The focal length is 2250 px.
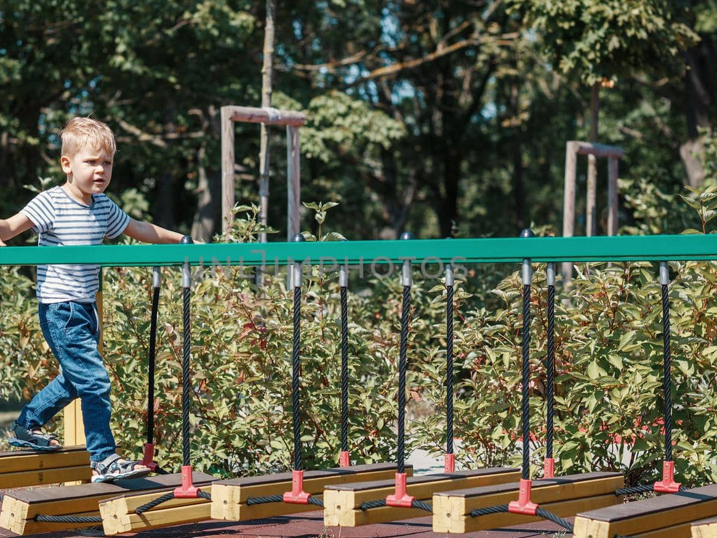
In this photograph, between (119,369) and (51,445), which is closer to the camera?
(51,445)

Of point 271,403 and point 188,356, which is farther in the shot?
point 271,403

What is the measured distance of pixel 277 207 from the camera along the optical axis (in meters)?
46.9

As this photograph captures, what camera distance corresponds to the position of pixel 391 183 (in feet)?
169

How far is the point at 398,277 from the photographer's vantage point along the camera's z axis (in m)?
15.9

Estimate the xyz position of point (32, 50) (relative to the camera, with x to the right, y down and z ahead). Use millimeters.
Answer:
(-5255, -3532, 36166)

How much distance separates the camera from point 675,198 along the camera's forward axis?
27.3 metres

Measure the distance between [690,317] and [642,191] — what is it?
44.2 feet

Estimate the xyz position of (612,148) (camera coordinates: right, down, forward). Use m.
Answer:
(2.37, -1.13, 21.07)

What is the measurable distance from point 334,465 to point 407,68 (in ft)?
113

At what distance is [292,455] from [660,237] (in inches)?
183

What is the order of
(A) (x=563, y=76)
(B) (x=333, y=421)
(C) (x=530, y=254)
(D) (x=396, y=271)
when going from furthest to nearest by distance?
(A) (x=563, y=76)
(D) (x=396, y=271)
(B) (x=333, y=421)
(C) (x=530, y=254)

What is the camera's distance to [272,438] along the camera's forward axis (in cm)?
1113

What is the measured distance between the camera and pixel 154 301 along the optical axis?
868 cm

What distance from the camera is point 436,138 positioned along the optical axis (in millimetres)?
51090

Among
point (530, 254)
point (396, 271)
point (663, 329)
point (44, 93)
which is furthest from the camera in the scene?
point (44, 93)

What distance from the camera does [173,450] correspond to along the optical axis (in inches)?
444

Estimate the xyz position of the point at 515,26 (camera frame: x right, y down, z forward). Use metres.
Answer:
(3.07, -4.73, 43.95)

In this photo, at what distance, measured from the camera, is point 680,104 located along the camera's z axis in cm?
4338

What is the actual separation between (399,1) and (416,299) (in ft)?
100

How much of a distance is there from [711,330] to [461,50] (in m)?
38.8

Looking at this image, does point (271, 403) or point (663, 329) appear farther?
point (271, 403)

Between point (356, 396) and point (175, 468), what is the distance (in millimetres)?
1012
